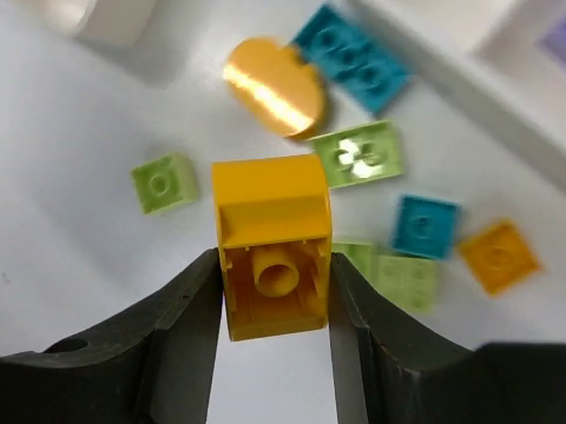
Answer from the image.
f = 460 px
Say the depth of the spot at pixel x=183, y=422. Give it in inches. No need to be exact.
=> approx. 4 in
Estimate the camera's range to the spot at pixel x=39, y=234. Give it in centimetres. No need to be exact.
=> approx. 34 cm
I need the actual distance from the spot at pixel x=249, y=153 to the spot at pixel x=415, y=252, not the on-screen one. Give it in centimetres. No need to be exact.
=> approx. 12 cm
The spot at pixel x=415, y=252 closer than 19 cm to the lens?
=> no
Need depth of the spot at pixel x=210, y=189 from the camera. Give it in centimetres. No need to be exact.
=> approx. 31 cm
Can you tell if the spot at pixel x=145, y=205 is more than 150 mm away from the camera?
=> yes
